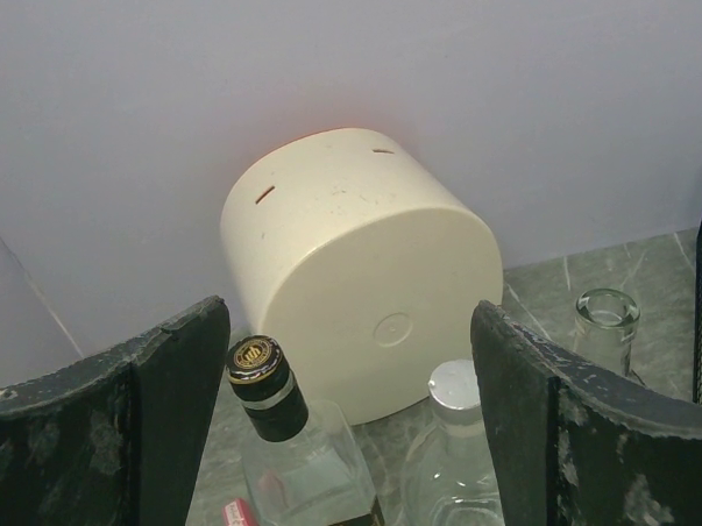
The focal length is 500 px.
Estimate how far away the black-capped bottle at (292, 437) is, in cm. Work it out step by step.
Actual size ≈ 6.1 cm
Edges: (241, 452), (346, 422)
Size in the image = sqrt((346 - 241)^2 + (452 - 422)^2) = 109 px
Distance = focal length * actual size / size in the image = 500 * 6.1 / 109 = 28.0 cm
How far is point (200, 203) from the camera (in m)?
0.571
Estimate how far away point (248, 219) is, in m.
0.443
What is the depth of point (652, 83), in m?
0.545
